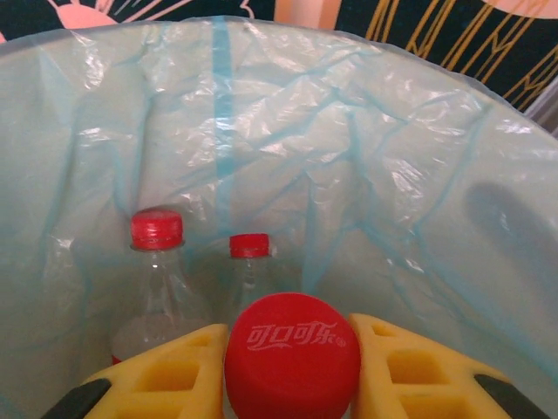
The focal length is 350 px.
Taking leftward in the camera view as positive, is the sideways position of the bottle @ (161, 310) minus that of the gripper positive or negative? positive
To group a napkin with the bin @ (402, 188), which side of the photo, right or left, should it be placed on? right
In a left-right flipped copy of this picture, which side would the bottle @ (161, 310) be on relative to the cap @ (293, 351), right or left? right
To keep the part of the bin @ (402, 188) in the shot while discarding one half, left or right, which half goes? left
